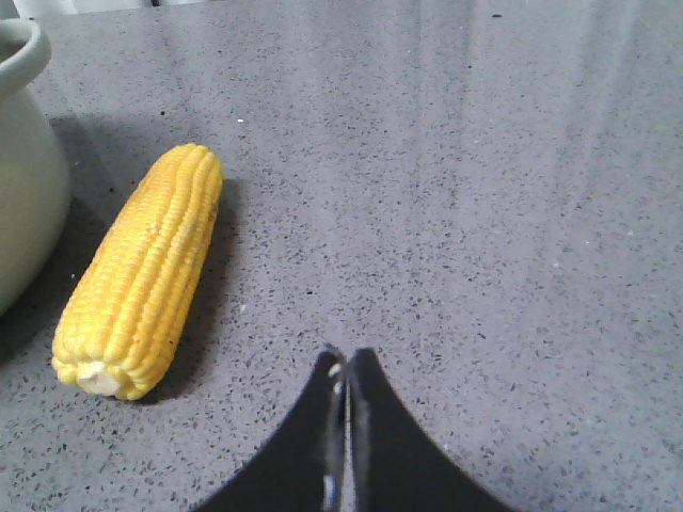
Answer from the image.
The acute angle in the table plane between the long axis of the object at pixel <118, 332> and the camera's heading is 13°.
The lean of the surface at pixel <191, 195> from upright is 49°.
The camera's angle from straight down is 44°.
